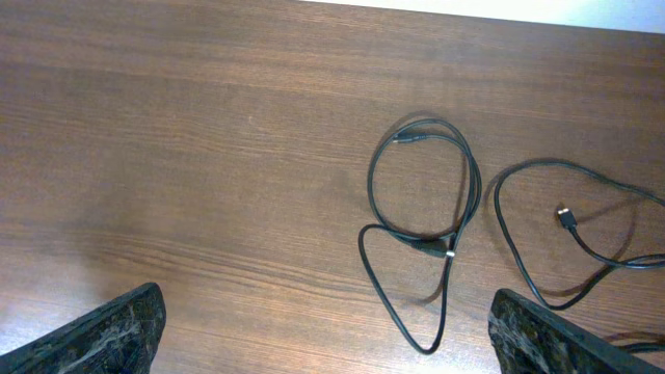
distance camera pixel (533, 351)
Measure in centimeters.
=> 8cm
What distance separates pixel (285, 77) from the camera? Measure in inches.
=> 19in
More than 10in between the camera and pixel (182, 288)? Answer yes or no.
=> yes
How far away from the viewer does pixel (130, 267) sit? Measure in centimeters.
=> 45cm
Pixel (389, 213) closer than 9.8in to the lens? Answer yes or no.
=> no
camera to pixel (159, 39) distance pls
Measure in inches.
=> 20in
